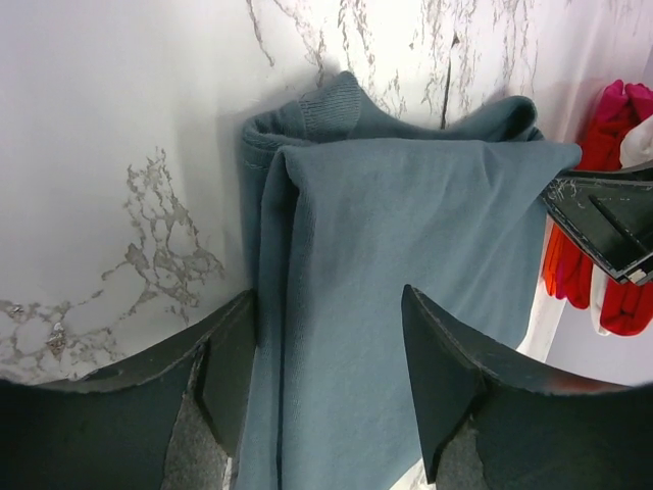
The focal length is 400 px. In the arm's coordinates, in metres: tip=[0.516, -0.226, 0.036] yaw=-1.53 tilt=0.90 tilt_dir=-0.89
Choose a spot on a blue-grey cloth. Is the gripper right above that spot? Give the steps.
Blue-grey cloth: pixel (368, 203)
Spot straight below the gripper: (324, 294)
Offset right in the image ≈ 0.021 m
Offset up in the image ≈ 0.031 m
Image right, in the arm's axes = (cos(yaw), sin(yaw)) = (cos(-1.53), sin(-1.53)) = (0.041, -0.999)
Image up, in the arm's axes = (-sin(yaw), cos(yaw)) = (0.999, 0.041)
Move = offset right × image right + offset up × image up = 0.021 × (0.041, -0.999) + 0.031 × (0.999, 0.041) = (0.032, -0.020) m
New position = tip + move = (0.516, -0.226) + (0.032, -0.020) = (0.548, -0.246) m
Distance to move = √(0.032² + (-0.020)²) = 0.038 m
Lined up (within 0.02 m)? 0.038 ≥ 0.02, so no
